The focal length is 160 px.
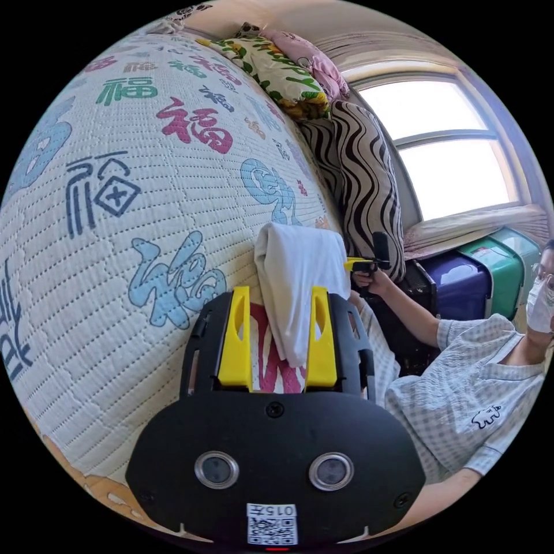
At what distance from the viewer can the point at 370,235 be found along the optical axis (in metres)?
0.655

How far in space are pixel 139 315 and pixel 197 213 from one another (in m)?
0.113

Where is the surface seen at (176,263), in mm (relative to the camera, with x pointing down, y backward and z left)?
(-18, -127, 90)

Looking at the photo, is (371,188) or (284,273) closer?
(284,273)

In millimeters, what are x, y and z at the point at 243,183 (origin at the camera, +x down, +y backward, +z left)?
(-150, -212, 52)

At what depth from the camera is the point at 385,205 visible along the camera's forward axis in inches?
24.97

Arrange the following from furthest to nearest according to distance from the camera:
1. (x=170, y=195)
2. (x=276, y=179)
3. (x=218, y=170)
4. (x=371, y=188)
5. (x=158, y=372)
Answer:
(x=371, y=188), (x=276, y=179), (x=218, y=170), (x=170, y=195), (x=158, y=372)

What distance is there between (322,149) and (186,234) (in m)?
1.085

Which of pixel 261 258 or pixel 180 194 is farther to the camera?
pixel 261 258

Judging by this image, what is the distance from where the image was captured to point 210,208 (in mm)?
162

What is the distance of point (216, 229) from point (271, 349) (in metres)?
0.166

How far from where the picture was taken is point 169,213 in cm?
12.2

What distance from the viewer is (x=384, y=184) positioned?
24.21 inches

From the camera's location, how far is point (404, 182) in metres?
0.875

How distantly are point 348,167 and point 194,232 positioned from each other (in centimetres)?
84.7

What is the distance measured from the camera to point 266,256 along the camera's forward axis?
0.190m

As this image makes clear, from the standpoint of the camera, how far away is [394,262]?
0.683 meters

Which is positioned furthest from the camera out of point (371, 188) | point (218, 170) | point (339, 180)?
point (339, 180)

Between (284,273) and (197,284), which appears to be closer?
(197,284)

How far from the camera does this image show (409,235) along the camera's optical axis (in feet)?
3.076

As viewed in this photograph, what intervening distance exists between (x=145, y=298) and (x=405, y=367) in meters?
1.159

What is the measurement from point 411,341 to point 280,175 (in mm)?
954

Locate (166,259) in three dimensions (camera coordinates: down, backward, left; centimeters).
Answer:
(-2.1, -11.9, 9.7)
